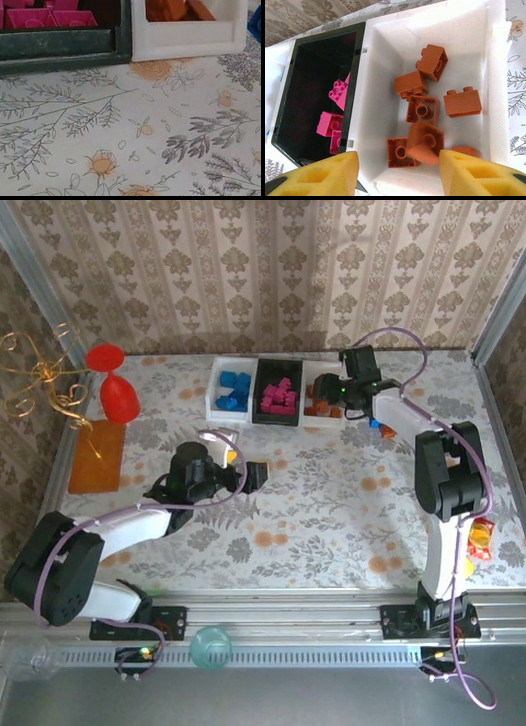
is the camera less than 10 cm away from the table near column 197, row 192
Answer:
no
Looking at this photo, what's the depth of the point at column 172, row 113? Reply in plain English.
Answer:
The depth is 30.0 cm.
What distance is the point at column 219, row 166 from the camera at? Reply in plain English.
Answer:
I'd estimate 27.7 cm.
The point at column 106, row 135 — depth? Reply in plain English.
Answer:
Around 26.8 cm.
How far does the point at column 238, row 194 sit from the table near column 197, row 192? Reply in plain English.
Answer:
Estimated: 3.5 cm.
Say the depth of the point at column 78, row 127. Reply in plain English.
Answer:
Roughly 26.6 cm.
